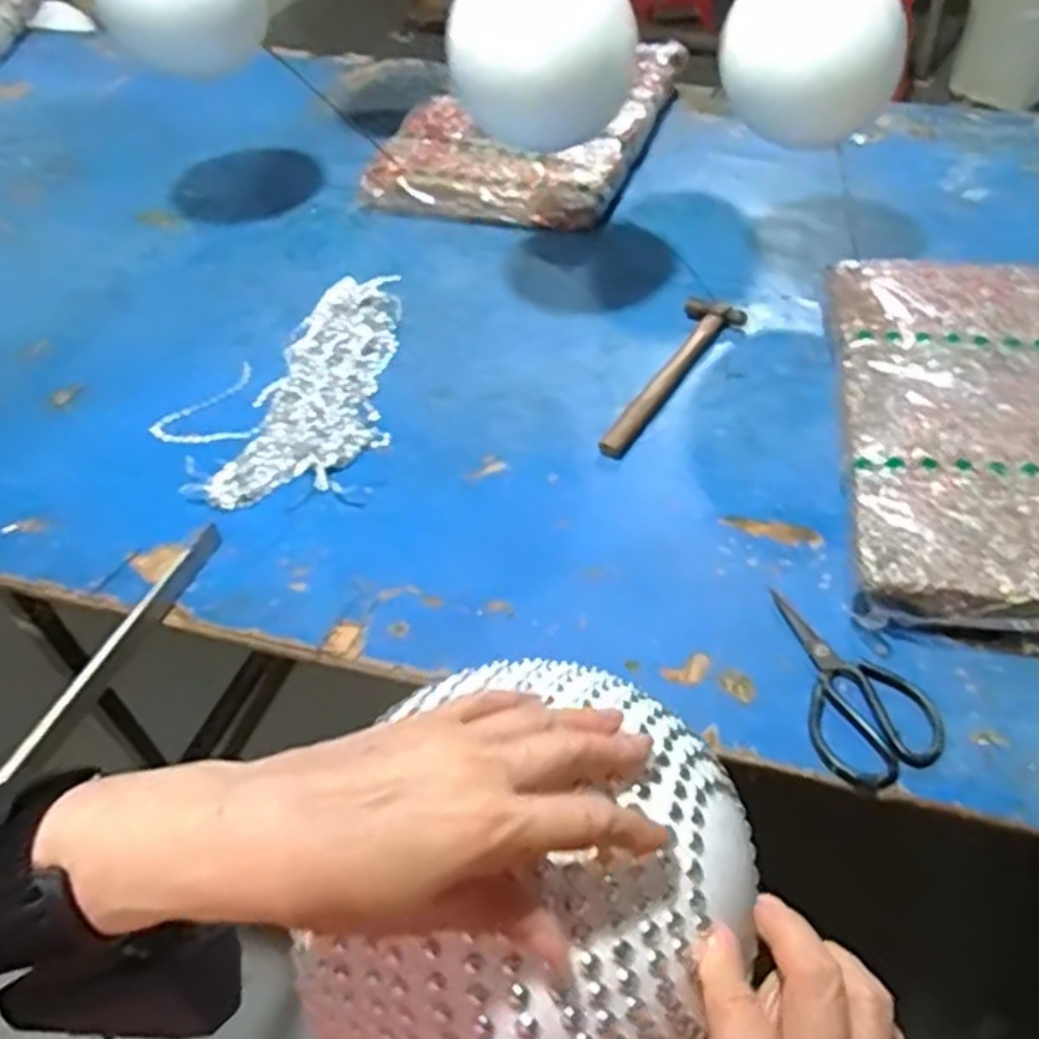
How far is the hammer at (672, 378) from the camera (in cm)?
99.3
